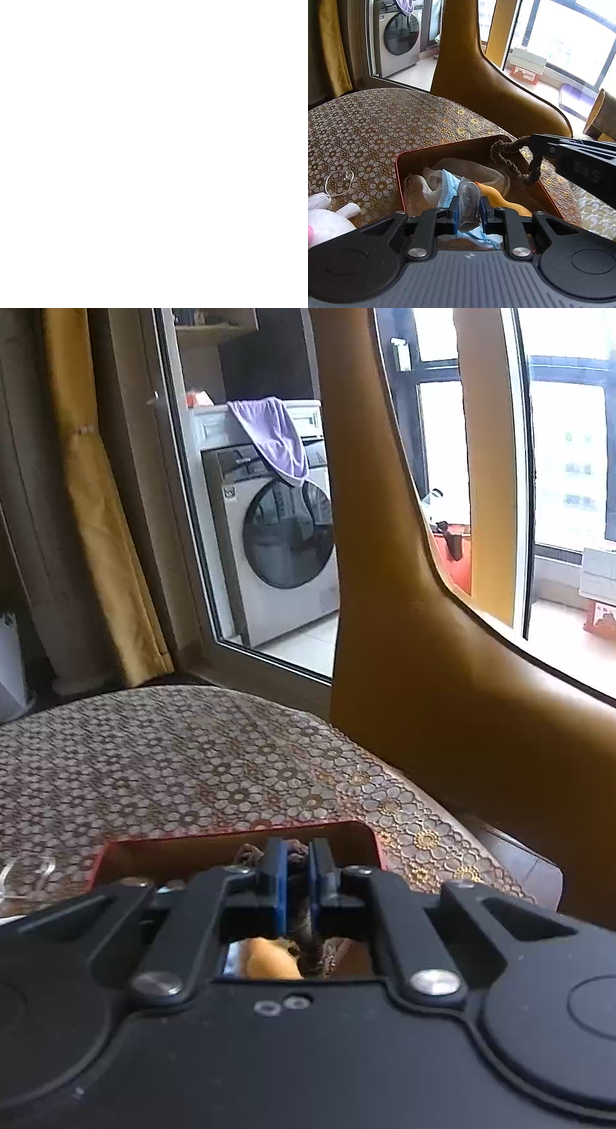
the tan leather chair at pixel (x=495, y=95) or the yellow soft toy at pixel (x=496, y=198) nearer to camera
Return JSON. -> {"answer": "yellow soft toy"}
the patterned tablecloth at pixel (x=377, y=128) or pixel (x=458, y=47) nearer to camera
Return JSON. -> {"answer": "patterned tablecloth at pixel (x=377, y=128)"}
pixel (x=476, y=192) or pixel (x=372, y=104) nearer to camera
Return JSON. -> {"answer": "pixel (x=476, y=192)"}
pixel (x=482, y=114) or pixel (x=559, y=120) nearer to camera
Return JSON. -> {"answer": "pixel (x=559, y=120)"}
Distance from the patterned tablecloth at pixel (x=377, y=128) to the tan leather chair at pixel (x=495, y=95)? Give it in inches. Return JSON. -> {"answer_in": 17.6}
